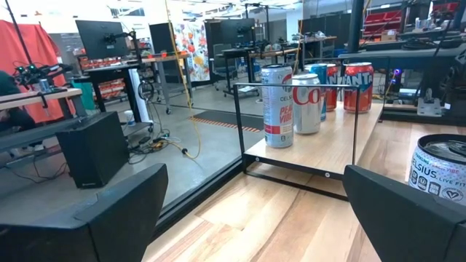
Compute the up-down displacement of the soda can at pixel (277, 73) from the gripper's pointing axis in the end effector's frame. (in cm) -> up 1.4 cm
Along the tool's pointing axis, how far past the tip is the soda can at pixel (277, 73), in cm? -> 32.7 cm
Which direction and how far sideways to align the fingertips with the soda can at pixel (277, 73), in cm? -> right 6.3 cm
